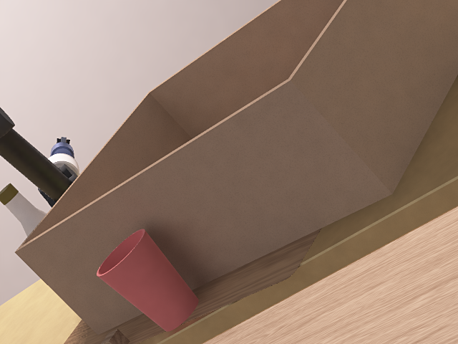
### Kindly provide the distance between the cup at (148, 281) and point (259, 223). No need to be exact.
approximately 16 cm

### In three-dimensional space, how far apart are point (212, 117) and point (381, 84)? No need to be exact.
approximately 59 cm

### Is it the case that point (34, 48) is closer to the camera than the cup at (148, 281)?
nope

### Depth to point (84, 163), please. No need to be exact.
approximately 512 cm

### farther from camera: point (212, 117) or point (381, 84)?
point (212, 117)

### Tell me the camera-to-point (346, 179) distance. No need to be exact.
approximately 135 cm

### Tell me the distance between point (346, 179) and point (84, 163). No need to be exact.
approximately 384 cm

